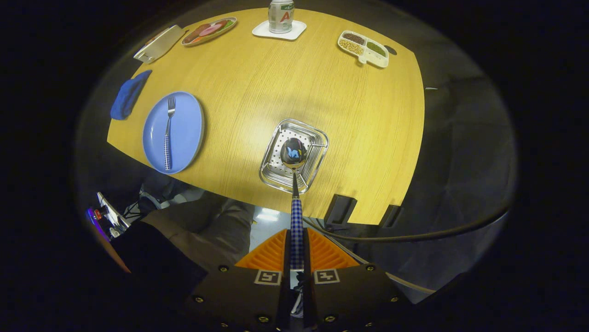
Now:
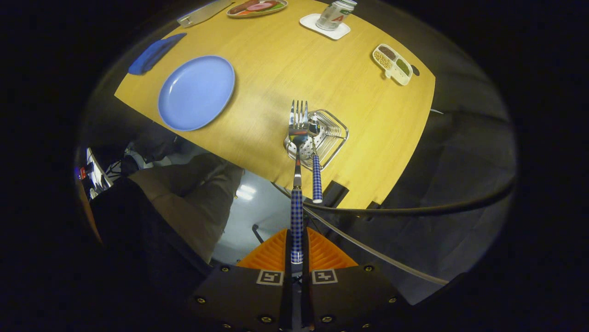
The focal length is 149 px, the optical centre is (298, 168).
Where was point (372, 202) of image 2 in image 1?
[390, 205]
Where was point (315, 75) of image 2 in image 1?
[283, 83]
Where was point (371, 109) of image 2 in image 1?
[357, 102]
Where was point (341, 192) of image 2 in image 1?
[348, 205]
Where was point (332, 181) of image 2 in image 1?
[335, 195]
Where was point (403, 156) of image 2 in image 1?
[412, 146]
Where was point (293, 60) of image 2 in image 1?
[255, 74]
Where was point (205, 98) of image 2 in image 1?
[182, 136]
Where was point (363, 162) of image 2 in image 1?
[369, 166]
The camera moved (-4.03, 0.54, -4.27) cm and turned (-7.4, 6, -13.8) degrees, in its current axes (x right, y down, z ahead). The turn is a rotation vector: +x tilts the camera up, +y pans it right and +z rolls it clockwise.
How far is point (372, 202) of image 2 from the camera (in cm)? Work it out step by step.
Same point in image 1: (390, 205)
Lens distortion: too large to triangulate
Estimated depth ≈ 36.2 cm
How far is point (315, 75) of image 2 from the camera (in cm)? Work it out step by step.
Same point in image 1: (283, 83)
Lens distortion: too large to triangulate
Estimated depth ≈ 25.2 cm
